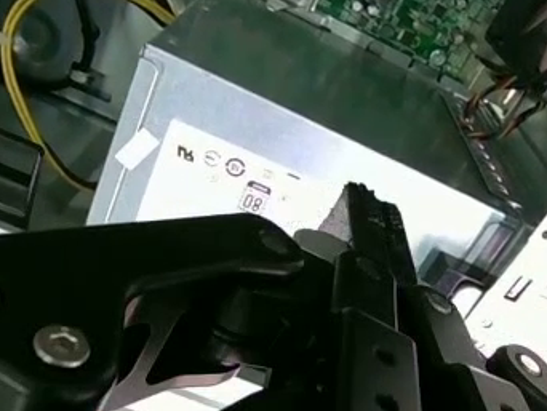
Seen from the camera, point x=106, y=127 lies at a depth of 0.37 m.
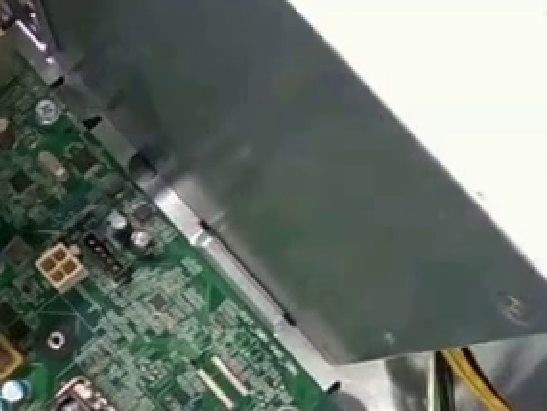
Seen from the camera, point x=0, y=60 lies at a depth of 0.22 m.
